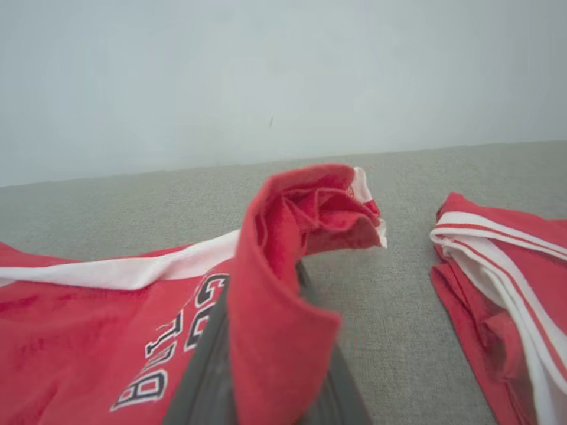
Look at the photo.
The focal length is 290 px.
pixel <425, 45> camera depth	39.7 centimetres
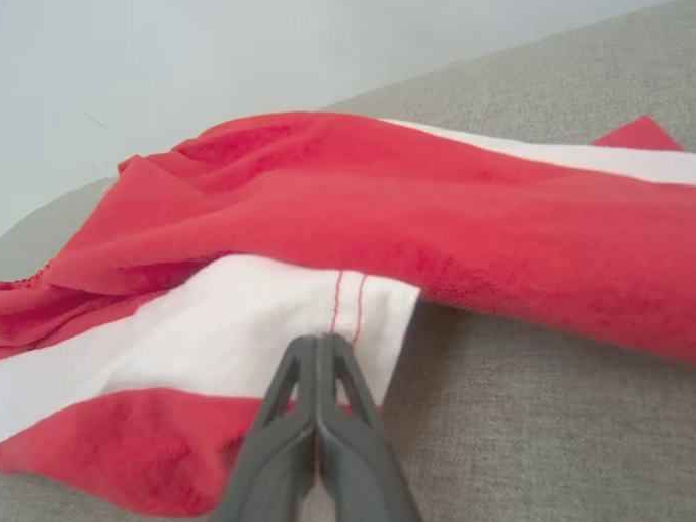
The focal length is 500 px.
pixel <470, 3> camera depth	43.3 centimetres
